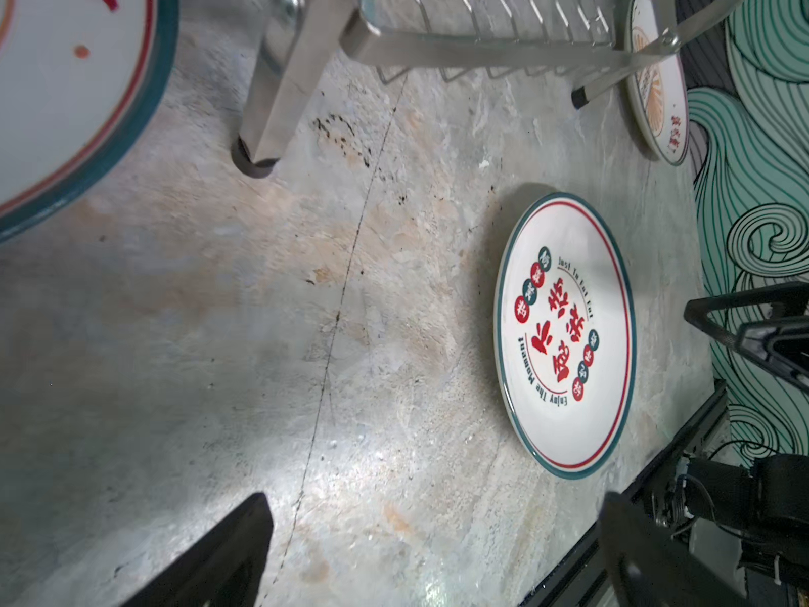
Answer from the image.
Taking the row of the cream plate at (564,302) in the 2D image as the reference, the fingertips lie below it.
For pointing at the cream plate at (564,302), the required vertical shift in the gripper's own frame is down.
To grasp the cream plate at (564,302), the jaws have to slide right.
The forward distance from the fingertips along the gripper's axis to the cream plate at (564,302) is 19.9 cm.
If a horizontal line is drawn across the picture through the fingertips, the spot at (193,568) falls below it.
